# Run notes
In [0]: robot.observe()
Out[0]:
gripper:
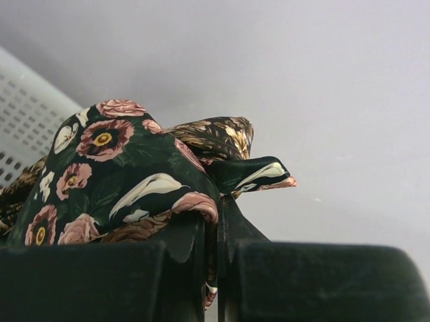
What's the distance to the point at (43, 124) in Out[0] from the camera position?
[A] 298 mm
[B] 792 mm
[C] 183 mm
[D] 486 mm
[A]
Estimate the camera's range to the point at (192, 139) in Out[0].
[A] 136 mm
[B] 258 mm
[A]
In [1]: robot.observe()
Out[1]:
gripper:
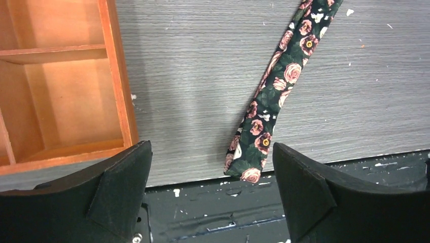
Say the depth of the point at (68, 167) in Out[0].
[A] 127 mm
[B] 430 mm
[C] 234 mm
[A]
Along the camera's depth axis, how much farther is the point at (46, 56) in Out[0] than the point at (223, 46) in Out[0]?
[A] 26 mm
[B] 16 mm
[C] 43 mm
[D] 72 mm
[D]
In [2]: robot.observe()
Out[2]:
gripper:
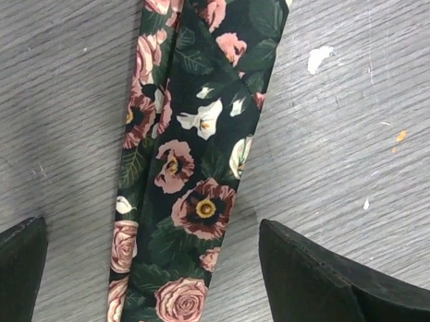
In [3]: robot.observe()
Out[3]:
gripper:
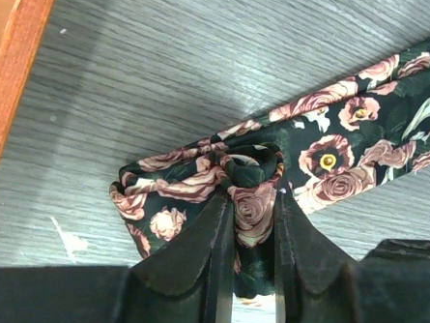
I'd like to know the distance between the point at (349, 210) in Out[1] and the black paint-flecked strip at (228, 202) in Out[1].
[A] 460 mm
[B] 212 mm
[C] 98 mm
[B]
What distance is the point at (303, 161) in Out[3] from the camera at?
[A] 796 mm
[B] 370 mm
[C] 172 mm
[C]
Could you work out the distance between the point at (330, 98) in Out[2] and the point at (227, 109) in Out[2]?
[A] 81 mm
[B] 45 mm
[B]
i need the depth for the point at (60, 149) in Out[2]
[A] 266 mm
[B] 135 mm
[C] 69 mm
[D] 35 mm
[B]
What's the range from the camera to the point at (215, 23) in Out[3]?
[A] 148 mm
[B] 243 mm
[A]
